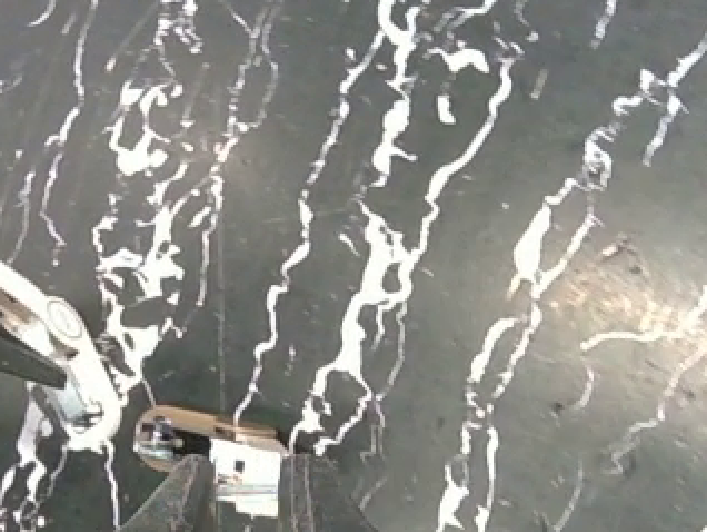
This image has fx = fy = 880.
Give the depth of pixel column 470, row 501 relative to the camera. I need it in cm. 32.3 cm
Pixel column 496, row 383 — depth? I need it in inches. 12.9 in
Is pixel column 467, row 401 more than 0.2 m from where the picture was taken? Yes
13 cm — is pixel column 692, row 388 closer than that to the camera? No
